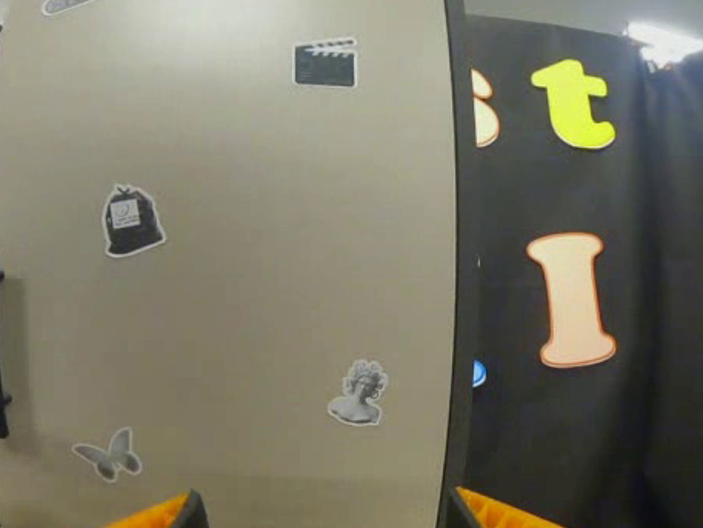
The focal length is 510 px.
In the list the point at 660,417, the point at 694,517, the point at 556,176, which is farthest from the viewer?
the point at 556,176

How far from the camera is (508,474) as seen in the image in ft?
2.81

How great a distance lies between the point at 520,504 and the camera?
0.85m

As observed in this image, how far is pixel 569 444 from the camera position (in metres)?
0.87

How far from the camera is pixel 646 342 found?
2.969 ft

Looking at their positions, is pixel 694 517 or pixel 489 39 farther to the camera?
pixel 489 39

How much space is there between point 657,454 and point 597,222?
0.58 metres

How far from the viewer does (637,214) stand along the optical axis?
0.98 m

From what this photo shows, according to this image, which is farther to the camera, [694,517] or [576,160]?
[576,160]

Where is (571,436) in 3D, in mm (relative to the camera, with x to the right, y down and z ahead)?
(451, 391, 873)

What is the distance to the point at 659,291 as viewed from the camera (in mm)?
923

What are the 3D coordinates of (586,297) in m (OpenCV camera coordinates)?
(0.485, 0.076, 0.930)

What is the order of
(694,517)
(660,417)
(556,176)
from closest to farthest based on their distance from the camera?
(694,517) → (660,417) → (556,176)

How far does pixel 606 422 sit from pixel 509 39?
1080mm

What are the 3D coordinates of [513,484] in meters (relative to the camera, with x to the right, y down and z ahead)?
(0.328, 0.492, 0.854)

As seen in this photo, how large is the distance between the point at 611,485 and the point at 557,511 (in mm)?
138

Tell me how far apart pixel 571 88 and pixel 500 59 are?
198 millimetres

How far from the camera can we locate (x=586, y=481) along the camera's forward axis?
0.86m

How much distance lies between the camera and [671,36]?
106.9 cm

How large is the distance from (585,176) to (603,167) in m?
0.07

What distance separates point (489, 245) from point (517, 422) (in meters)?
0.40

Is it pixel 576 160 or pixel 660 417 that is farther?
pixel 576 160

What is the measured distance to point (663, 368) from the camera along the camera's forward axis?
862 millimetres
